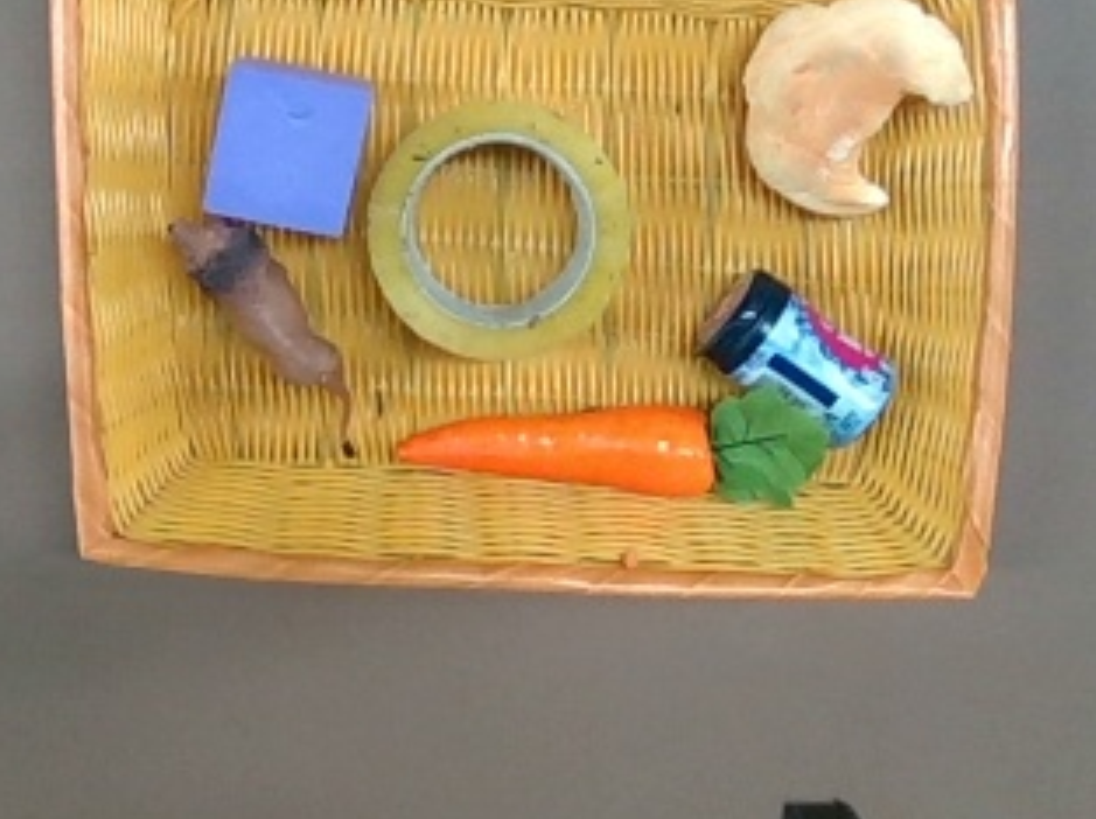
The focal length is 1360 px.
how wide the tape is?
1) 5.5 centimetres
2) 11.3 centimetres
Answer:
2) 11.3 centimetres
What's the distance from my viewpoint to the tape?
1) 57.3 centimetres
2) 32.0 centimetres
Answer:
1) 57.3 centimetres
